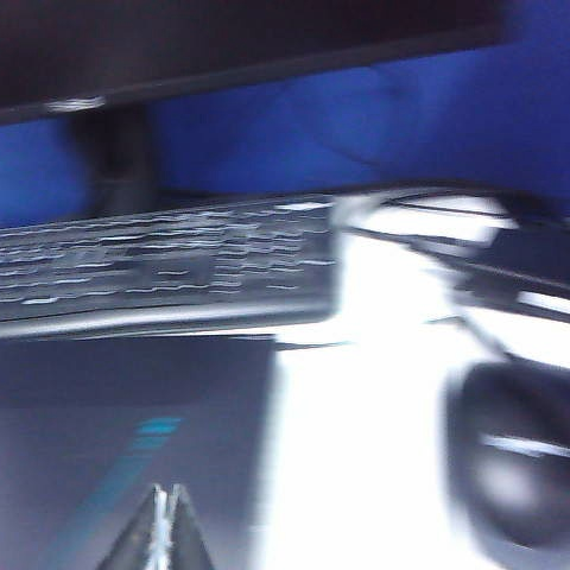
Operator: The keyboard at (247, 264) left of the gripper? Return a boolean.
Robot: false
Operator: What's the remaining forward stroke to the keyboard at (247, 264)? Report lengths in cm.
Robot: 27
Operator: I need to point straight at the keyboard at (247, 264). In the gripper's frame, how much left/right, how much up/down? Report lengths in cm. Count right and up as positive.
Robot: 3, -11
